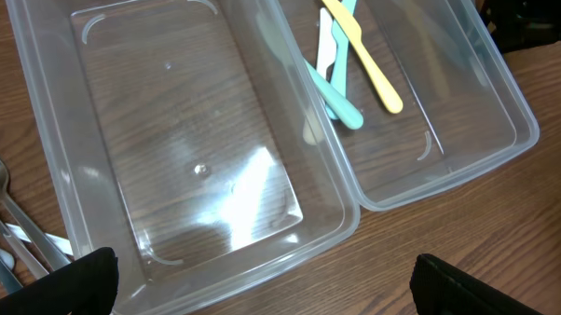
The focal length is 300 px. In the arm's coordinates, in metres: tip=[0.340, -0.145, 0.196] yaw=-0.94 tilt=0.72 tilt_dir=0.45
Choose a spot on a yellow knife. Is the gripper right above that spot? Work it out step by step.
Yellow knife: at (389, 95)
Going straight down, the gripper lands at: (230, 244)
Error right in the picture ≈ 0.171 m
Error up in the picture ≈ 0.164 m
Picture right, in the arm's axes = (cos(yaw), sin(yaw)) = (cos(-0.94), sin(-0.94)) = (0.590, -0.808)
Picture up, in the arm's axes = (-sin(yaw), cos(yaw)) = (0.808, 0.590)
Move = error right * picture right + error up * picture up = 0.171 * (0.590, -0.808) + 0.164 * (0.808, 0.590) = (0.233, -0.041) m
Target = tip + move = (0.340, -0.145) + (0.233, -0.041) = (0.573, -0.186) m
Length of the move = sqrt(0.233^2 + (-0.041)^2) = 0.237 m
Lined up (within 0.02 m)? 0.237 >= 0.02, so no
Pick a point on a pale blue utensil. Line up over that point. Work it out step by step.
Pale blue utensil: at (349, 1)
Going straight down, the gripper lands at: (230, 244)
Error right in the picture ≈ 0.133 m
Error up in the picture ≈ 0.287 m
Picture right, in the arm's axes = (cos(yaw), sin(yaw)) = (cos(-0.94), sin(-0.94)) = (0.590, -0.808)
Picture up, in the arm's axes = (-sin(yaw), cos(yaw)) = (0.808, 0.590)
Move = error right * picture right + error up * picture up = 0.133 * (0.590, -0.808) + 0.287 * (0.808, 0.590) = (0.310, 0.062) m
Target = tip + move = (0.340, -0.145) + (0.310, 0.062) = (0.650, -0.083) m
Length of the move = sqrt(0.310^2 + 0.062^2) = 0.316 m
Already lined up (within 0.02 m)? 0.316 >= 0.02, so no
